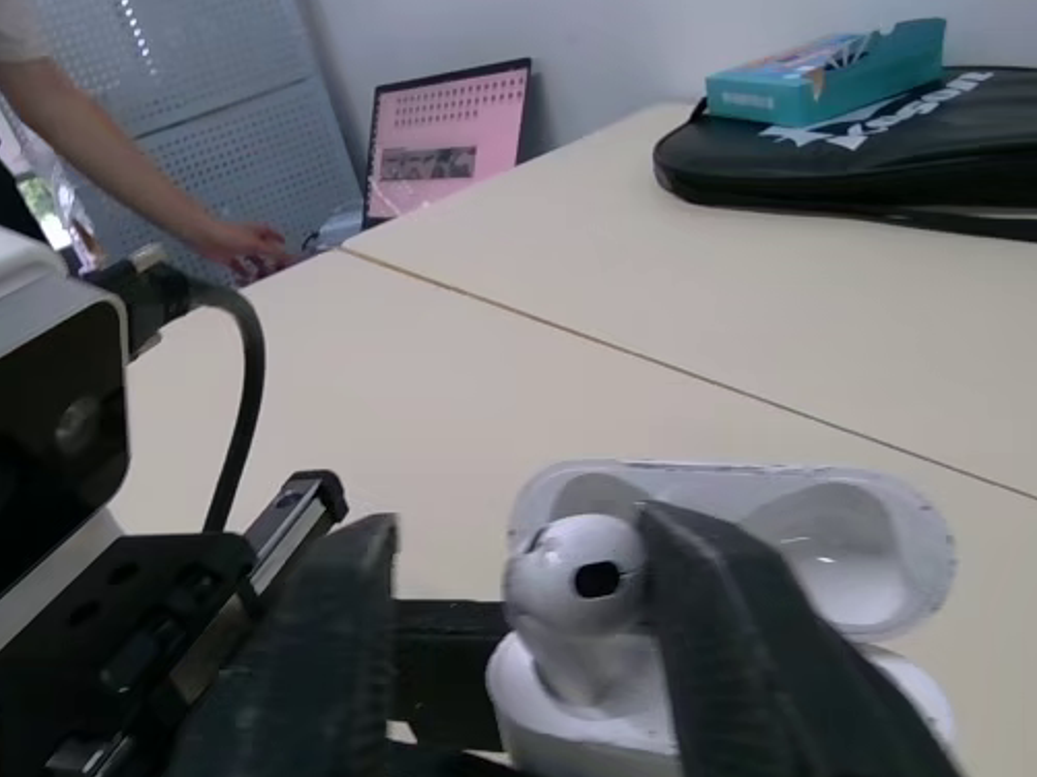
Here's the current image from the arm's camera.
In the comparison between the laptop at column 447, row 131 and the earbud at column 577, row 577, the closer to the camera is the earbud.
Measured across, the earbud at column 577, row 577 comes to 0.016 m.
